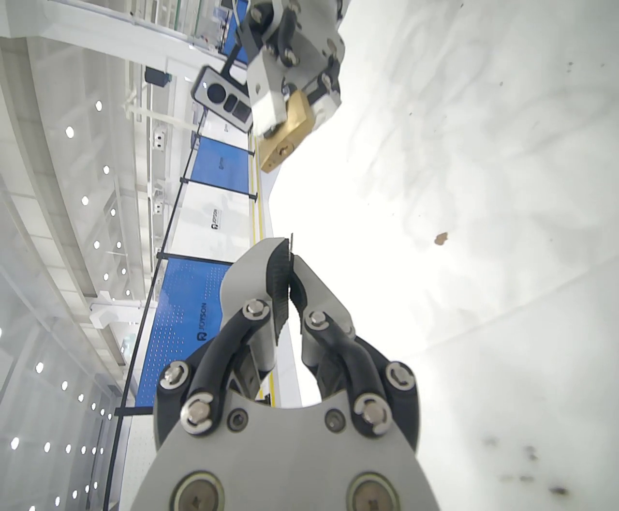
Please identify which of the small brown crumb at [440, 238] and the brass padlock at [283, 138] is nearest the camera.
brass padlock
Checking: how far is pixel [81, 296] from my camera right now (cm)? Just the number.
450.6
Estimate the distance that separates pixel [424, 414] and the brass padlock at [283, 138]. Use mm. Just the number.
260
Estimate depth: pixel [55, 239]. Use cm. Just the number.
382.2
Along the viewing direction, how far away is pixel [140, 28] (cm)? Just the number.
340.7
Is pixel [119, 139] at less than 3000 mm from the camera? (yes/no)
No
